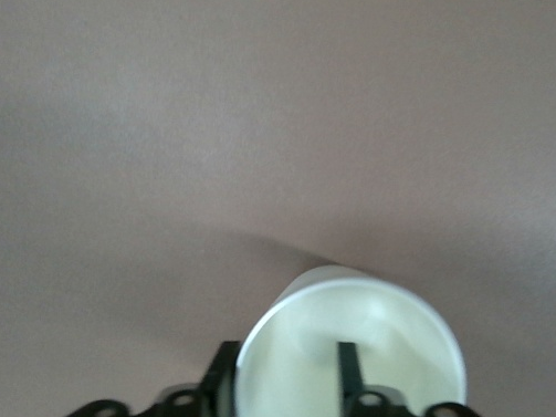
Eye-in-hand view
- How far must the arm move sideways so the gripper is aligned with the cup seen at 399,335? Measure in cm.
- 4.8 cm to the right.
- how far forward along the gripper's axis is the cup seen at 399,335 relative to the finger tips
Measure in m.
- 0.027 m.
